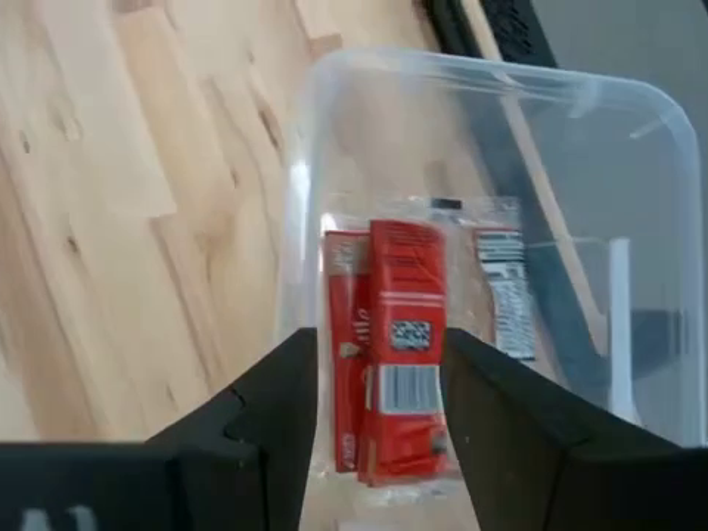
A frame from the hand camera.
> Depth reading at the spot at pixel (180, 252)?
0.302 meters
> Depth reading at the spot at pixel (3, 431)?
0.271 meters
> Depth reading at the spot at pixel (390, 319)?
0.276 meters
